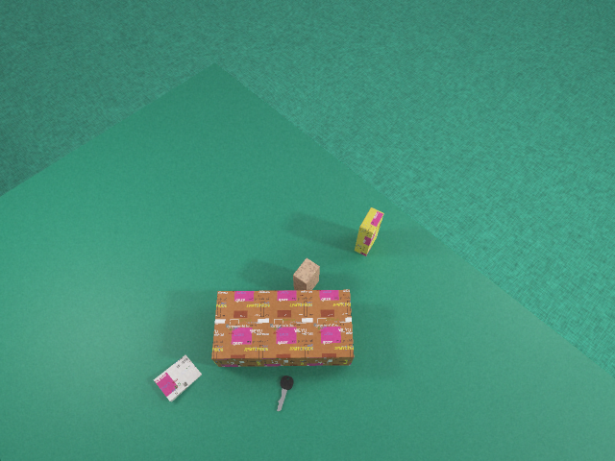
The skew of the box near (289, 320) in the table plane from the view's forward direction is 89 degrees.
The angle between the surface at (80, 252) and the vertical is 90 degrees.
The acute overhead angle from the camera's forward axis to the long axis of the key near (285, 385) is 17 degrees.
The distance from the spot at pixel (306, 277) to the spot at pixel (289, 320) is 7.6 centimeters.
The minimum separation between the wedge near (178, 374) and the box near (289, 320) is 2.9 centimeters.
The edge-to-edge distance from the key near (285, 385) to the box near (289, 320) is 1.5 centimeters.
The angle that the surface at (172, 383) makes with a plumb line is 80 degrees.
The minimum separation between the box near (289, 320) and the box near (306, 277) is 0.8 centimeters.
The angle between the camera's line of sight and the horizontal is 62 degrees.
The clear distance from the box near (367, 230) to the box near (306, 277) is 9.1 centimeters.
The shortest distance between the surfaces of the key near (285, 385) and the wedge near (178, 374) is 12.9 centimeters.
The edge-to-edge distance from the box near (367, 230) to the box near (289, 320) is 9.7 centimeters.
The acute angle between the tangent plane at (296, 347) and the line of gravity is 90 degrees.
